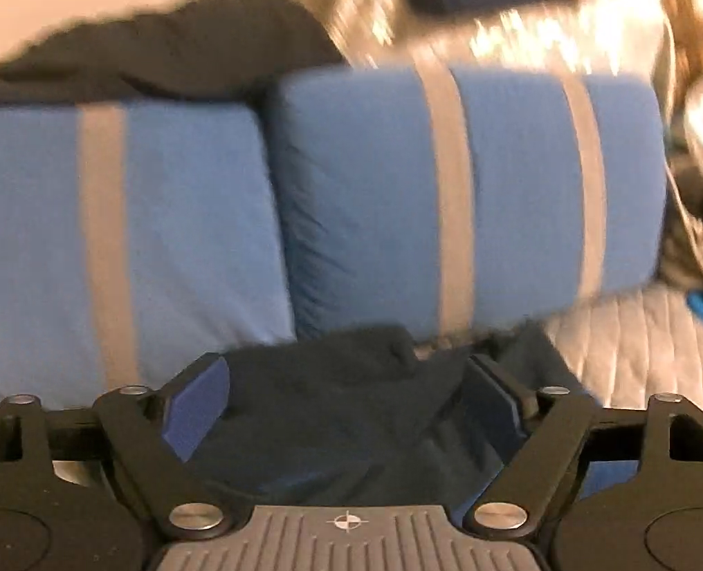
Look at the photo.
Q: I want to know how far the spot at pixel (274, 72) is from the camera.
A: Around 53.3 centimeters.
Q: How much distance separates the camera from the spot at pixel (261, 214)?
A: Around 55.1 centimeters.
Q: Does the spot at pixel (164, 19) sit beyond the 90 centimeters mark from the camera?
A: No.
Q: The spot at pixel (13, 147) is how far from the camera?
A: Around 41.0 centimeters.
